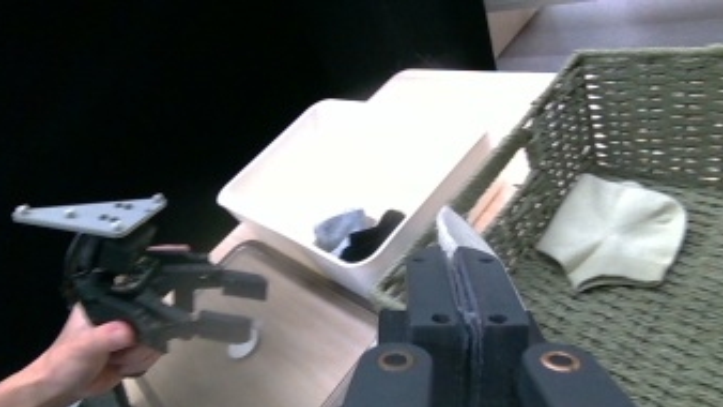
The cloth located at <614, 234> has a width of 9.3 centimetres.
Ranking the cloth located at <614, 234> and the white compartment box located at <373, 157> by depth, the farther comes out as the white compartment box.
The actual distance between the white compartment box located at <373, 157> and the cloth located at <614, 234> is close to 31.9 centimetres.
